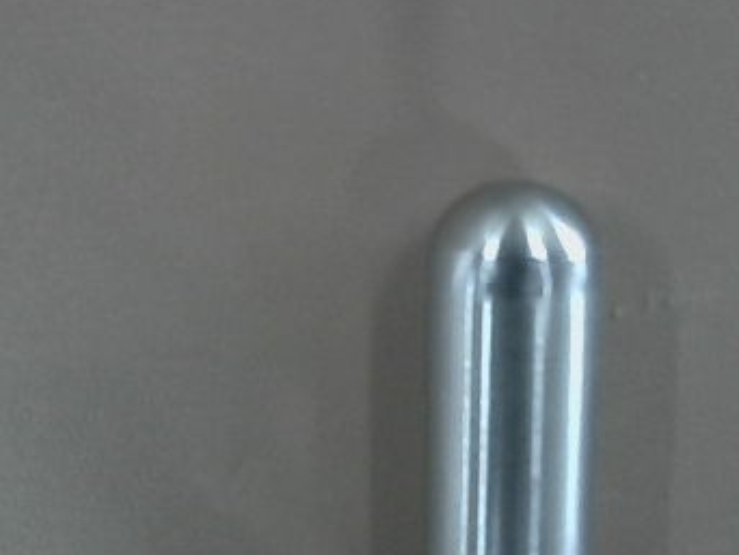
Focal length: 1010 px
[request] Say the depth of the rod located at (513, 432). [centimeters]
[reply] Roughly 15.2 centimeters
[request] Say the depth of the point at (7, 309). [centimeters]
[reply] Roughly 15.8 centimeters
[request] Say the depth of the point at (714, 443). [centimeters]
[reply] Roughly 16.1 centimeters
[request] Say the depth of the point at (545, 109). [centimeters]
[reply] Roughly 14.6 centimeters
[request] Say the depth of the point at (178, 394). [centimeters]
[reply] Roughly 16.1 centimeters
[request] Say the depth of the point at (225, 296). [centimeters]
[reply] Roughly 15.6 centimeters
